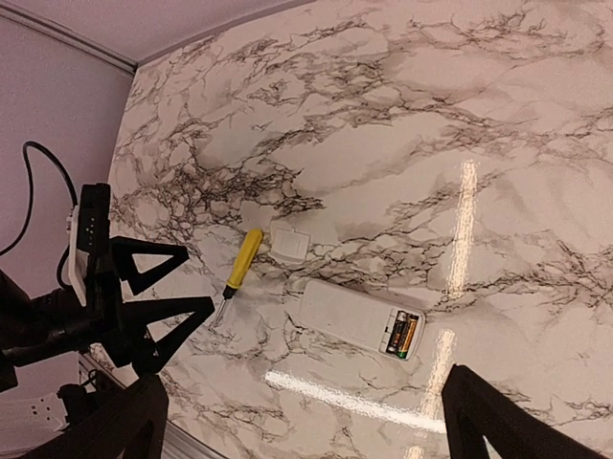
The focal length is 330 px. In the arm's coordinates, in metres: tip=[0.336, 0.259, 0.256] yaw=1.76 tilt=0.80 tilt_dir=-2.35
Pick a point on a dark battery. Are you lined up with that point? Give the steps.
Dark battery: pixel (400, 317)
Spot straight below the gripper: (426, 313)
Gap right in the picture ≈ -0.023 m
Gap up in the picture ≈ -0.004 m
Picture right, in the arm's axes = (cos(yaw), sin(yaw)) = (cos(1.76), sin(1.76)) = (-0.188, 0.982)
Picture up, in the arm's axes = (-sin(yaw), cos(yaw)) = (-0.982, -0.188)
Move = gap right · picture right + gap up · picture up = -0.023 · (-0.188, 0.982) + (-0.004) · (-0.982, -0.188) = (0.008, -0.022) m
New position = tip + move = (0.336, 0.259) + (0.008, -0.022) = (0.344, 0.237) m
Length of the move = √(0.008² + (-0.022)²) = 0.023 m
Lined up (within 0.02 m)? 0.023 ≥ 0.02, so no
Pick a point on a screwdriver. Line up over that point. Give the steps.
Screwdriver: pixel (250, 248)
Spot straight below the gripper: (426, 313)
Gap right in the picture ≈ -0.206 m
Gap up in the picture ≈ 0.077 m
Picture right, in the arm's axes = (cos(yaw), sin(yaw)) = (cos(1.76), sin(1.76)) = (-0.188, 0.982)
Picture up, in the arm's axes = (-sin(yaw), cos(yaw)) = (-0.982, -0.188)
Move = gap right · picture right + gap up · picture up = -0.206 · (-0.188, 0.982) + 0.077 · (-0.982, -0.188) = (-0.037, -0.217) m
New position = tip + move = (0.336, 0.259) + (-0.037, -0.217) = (0.299, 0.042) m
Length of the move = √((-0.037)² + (-0.217)²) = 0.220 m
Lined up already (within 0.02 m)? 0.220 ≥ 0.02, so no
